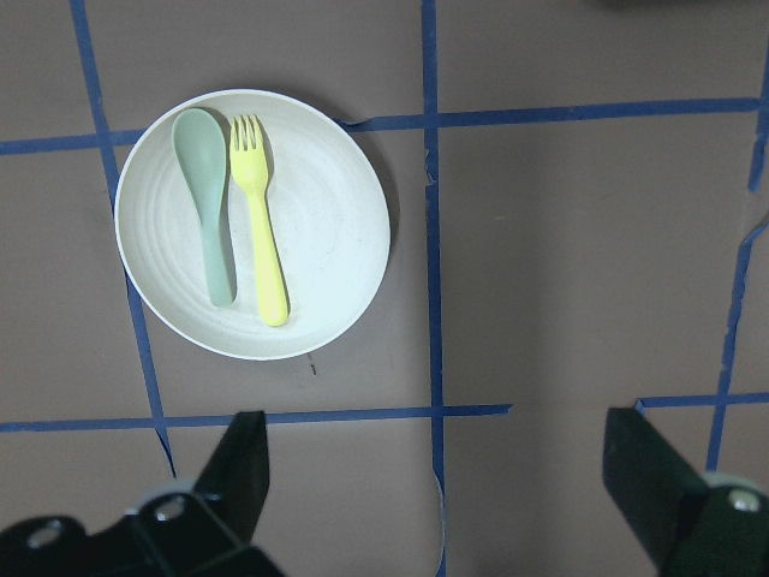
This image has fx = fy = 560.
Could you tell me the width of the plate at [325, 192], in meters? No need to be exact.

Close to 0.20 meters.

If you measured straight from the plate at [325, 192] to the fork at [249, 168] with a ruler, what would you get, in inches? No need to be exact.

That's roughly 2 inches.

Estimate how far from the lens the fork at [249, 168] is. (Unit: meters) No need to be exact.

It's roughly 0.40 meters from the lens.

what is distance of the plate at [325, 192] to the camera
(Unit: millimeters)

417 millimeters from the camera.

